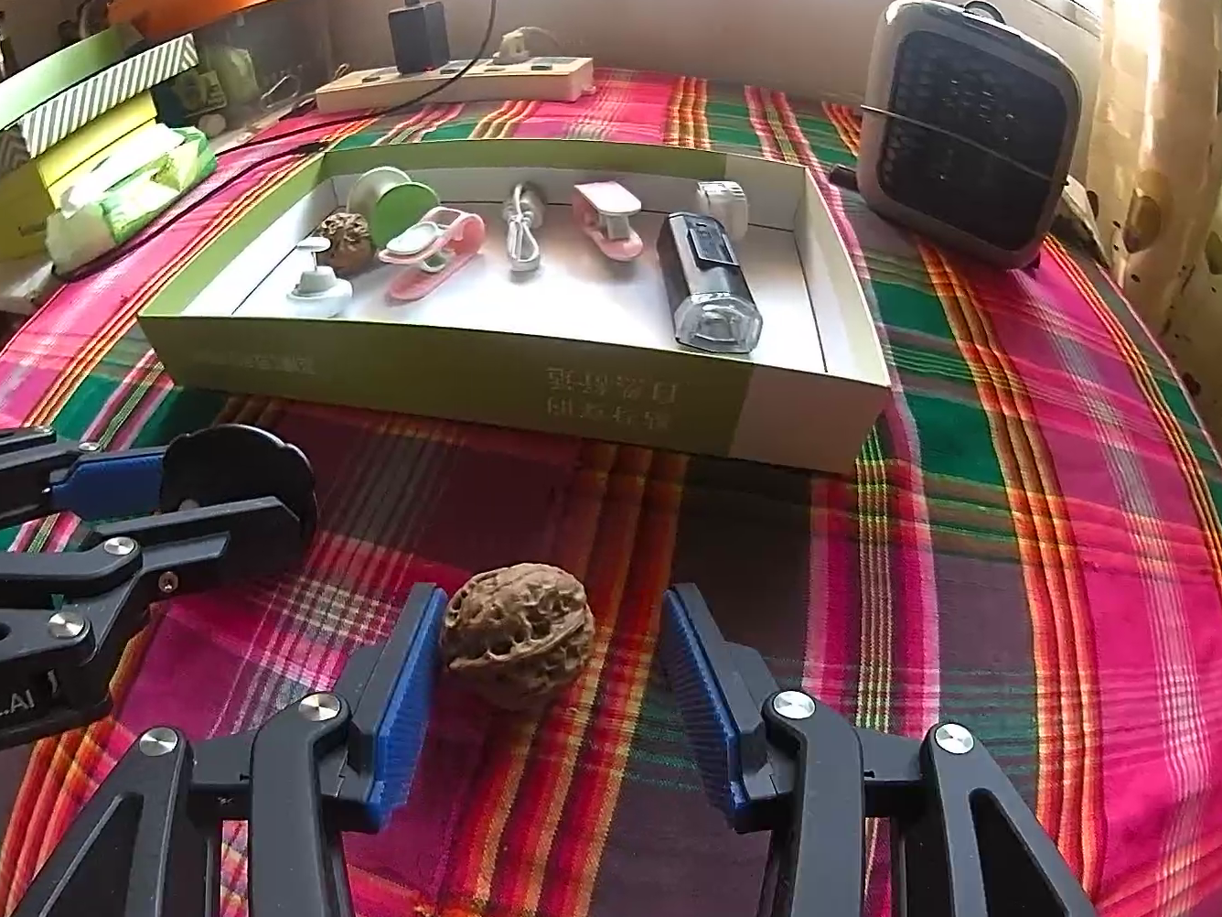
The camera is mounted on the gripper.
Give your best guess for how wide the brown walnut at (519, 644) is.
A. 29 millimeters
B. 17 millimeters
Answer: A
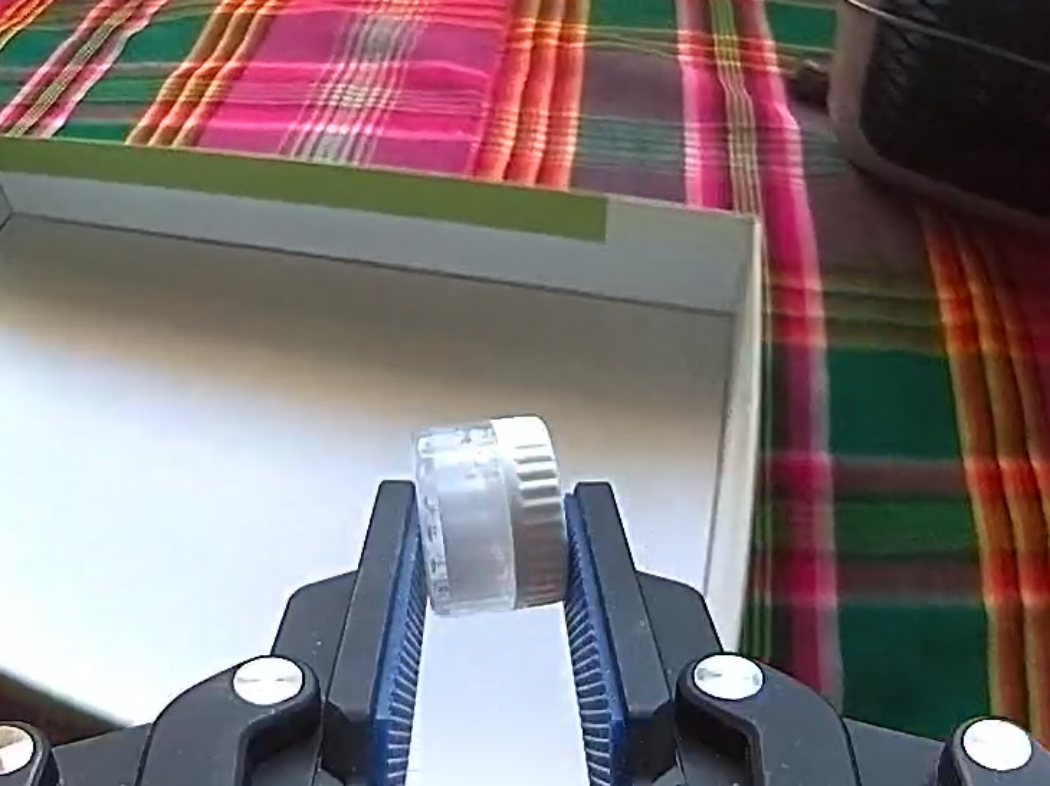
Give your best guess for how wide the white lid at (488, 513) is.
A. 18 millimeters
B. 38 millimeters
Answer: A
